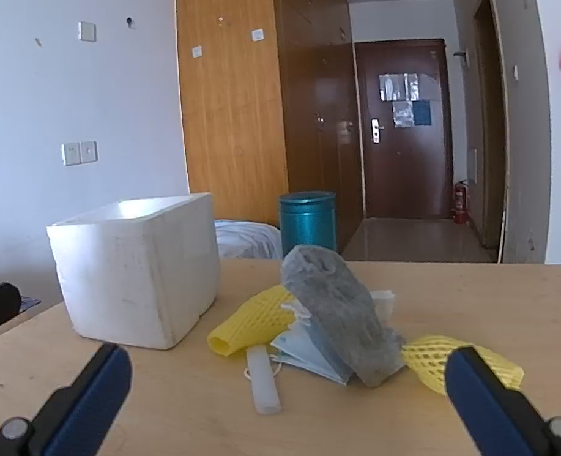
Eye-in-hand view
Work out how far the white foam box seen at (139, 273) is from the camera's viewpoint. 40.6 centimetres
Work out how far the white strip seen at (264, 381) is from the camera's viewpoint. 33.6 centimetres
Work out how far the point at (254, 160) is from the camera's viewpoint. 190.5 centimetres
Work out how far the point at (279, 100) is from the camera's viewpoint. 178.1 centimetres
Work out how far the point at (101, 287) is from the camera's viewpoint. 41.5 centimetres
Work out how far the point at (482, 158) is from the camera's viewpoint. 286.9 centimetres
